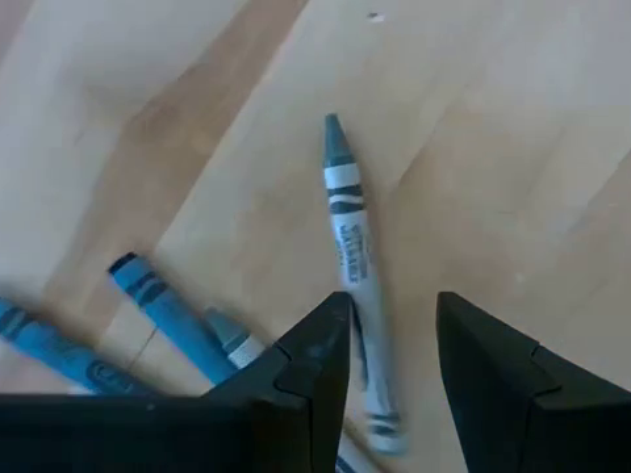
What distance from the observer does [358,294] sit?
10.7 cm

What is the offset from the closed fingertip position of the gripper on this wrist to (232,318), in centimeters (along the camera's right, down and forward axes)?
(-4.3, 0.2, 0.9)

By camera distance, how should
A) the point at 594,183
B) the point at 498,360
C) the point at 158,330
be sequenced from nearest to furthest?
the point at 498,360
the point at 594,183
the point at 158,330

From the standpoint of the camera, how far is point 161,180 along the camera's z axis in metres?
0.112

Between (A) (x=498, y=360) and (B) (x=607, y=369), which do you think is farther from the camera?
(B) (x=607, y=369)

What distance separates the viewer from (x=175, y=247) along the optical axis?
0.115 meters

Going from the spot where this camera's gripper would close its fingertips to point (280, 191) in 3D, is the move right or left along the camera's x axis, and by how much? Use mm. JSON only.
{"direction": "left", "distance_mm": 30}

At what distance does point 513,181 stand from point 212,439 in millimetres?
93

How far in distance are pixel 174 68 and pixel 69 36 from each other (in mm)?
26

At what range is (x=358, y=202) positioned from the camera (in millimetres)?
103

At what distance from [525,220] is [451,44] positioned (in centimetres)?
4.7

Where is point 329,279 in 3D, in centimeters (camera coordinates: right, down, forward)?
(0.4, 1.1, 11.2)

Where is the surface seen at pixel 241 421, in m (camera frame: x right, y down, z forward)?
(-0.006, 0.015, 0.034)

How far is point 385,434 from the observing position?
116 millimetres

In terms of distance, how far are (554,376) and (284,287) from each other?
6.9cm

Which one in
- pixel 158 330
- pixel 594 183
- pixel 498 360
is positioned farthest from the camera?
pixel 158 330

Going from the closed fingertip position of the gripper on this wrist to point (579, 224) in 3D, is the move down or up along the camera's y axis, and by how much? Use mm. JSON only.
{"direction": "up", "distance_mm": 23}

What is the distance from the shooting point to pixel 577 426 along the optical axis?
0.154 ft

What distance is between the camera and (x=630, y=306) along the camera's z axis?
0.339ft

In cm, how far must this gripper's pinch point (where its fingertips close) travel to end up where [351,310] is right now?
1.2

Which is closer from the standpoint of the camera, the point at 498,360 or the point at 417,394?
the point at 498,360

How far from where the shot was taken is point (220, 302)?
116 mm

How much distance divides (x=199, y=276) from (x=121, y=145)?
3.8 cm

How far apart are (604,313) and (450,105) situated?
68 millimetres

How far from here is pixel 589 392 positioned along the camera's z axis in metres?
0.055

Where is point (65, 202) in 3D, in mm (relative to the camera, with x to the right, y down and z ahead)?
(-64, -9, 116)
